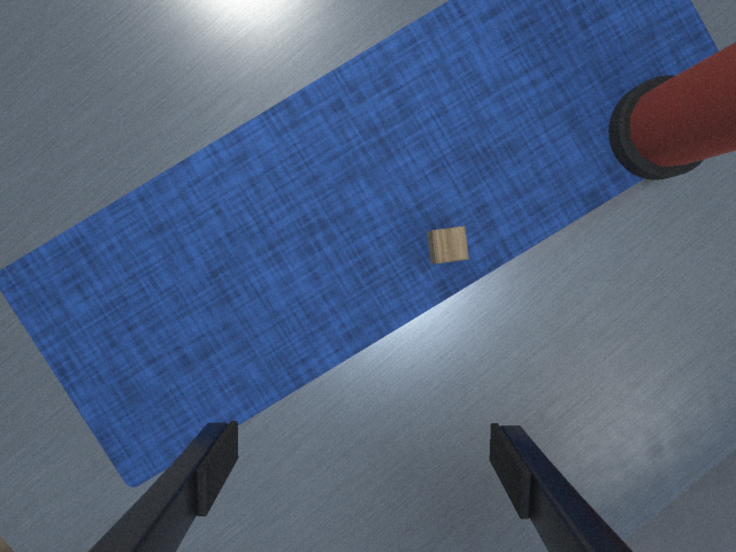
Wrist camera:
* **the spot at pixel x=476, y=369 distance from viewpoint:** 0.449 meters.
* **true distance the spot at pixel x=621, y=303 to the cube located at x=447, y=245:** 0.181 meters.
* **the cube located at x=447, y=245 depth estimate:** 0.414 meters.
